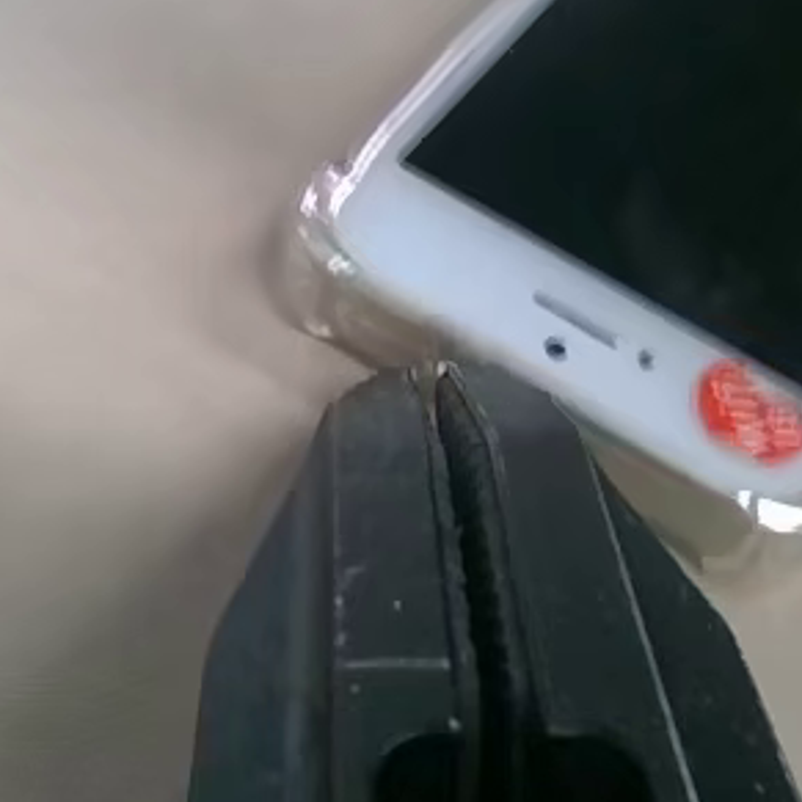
With the white smartphone as the reference, is the small red sticker down or up on screen?

down

In this wrist photo, which way must the small red sticker be shifted sideways to sit at the horizontal centre?

left

Which way sideways should the white smartphone move so that it sits halfway across the photo horizontally?

left

